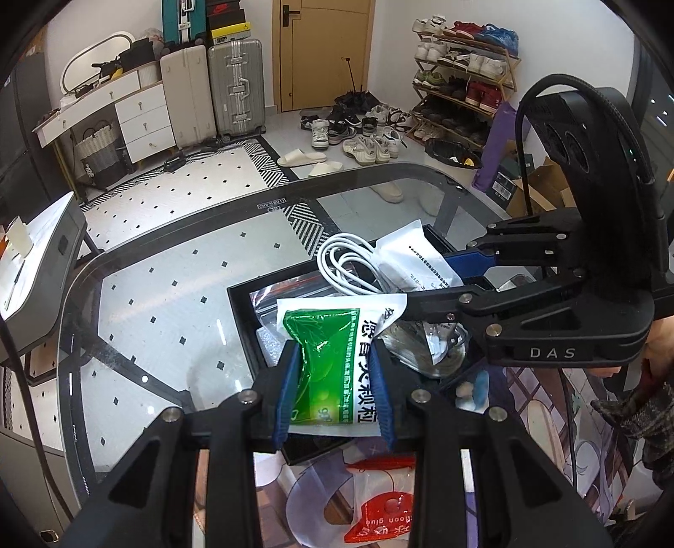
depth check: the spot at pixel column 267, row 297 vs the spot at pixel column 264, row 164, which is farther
the spot at pixel column 264, row 164
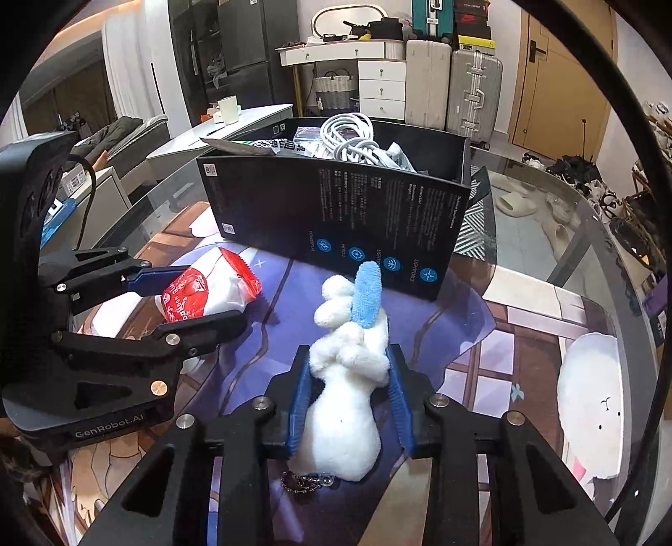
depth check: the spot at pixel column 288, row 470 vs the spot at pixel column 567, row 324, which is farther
the spot at pixel column 567, row 324
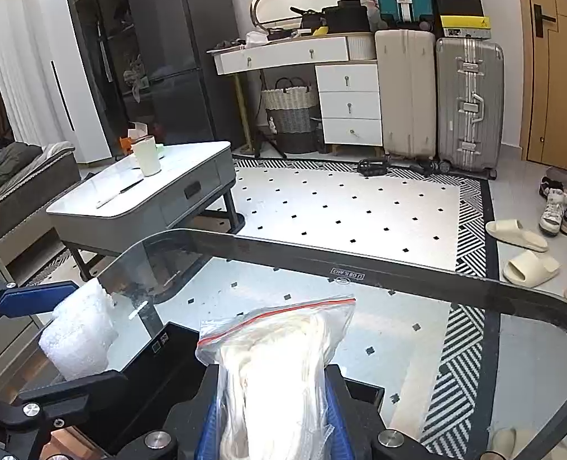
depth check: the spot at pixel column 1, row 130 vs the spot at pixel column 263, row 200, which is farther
the spot at pixel column 1, row 130
